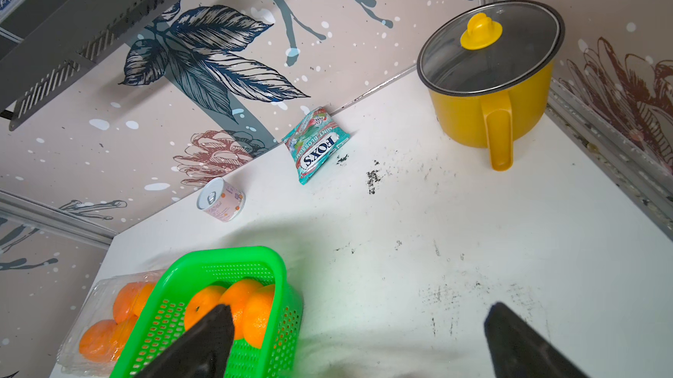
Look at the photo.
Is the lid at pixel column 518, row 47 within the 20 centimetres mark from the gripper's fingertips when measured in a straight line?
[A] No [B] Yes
[A]
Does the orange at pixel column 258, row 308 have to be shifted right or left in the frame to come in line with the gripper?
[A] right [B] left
[A]
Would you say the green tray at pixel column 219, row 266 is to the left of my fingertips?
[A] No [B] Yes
[B]
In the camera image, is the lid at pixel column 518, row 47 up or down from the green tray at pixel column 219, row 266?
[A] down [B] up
[B]
